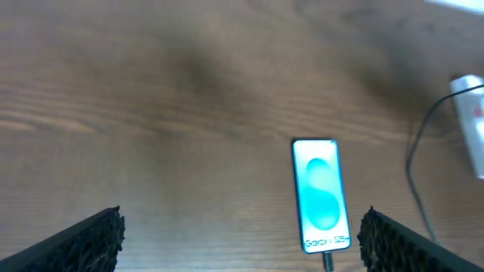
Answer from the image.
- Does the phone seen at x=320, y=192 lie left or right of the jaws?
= right
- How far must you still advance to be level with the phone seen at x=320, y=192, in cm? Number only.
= 21.1
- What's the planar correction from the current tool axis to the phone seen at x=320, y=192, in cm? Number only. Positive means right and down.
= (11.0, 15.5)
